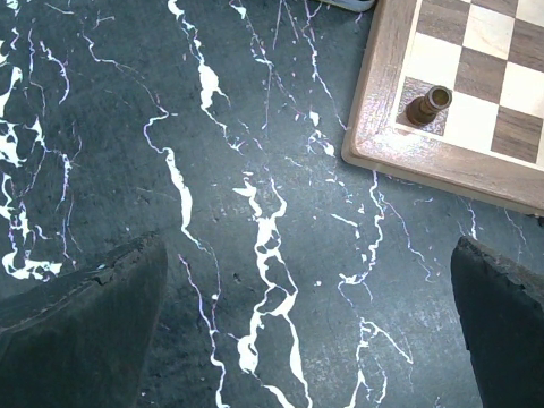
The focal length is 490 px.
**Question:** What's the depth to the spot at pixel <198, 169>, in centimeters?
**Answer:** Roughly 30 cm.

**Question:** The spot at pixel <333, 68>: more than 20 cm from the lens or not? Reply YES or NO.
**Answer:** YES.

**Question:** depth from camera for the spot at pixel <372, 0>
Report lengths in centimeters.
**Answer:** Looks like 30 cm.

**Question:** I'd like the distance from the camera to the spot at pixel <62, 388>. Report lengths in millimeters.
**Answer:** That's 93 mm.

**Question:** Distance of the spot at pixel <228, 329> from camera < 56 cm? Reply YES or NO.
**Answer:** YES.

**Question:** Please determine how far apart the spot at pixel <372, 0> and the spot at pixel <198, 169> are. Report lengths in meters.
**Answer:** They're about 0.15 m apart.

